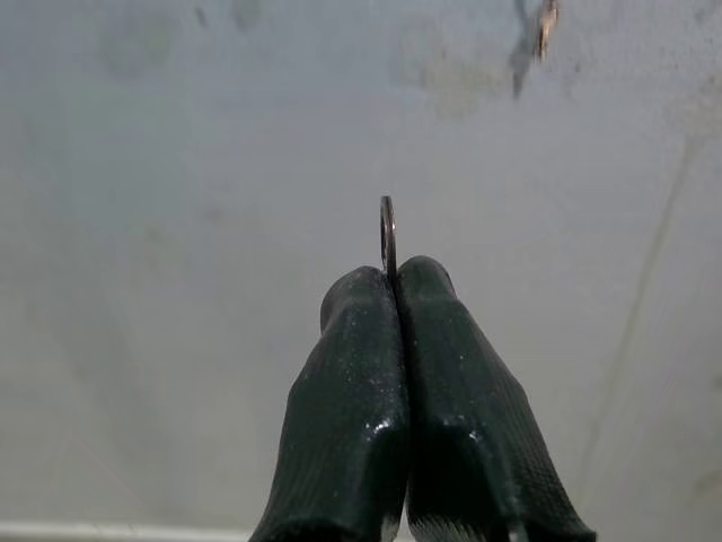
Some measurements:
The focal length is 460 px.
[request] Say the depth of the spot at pixel [464, 190]. Tell me briefly.
[reply] Roughly 44.8 centimetres.
[request] Out of the spot at pixel [398, 358] and the spot at pixel [639, 89], which is closer in? Tell me briefly.
[reply] The spot at pixel [398, 358] is the nearer one.
[request] Where along the depth axis is the spot at pixel [179, 72], counting from the camera? Tell me briefly.
[reply] The spot at pixel [179, 72] sits about 41.1 centimetres away.
[request] What's the z-distance of the spot at pixel [264, 24] from the camera? Tell me briefly.
[reply] The spot at pixel [264, 24] sits about 38.9 centimetres away.
[request] For this image, determine the depth of the spot at pixel [375, 351]. Tell me briefly.
[reply] Depth: 6.5 centimetres.
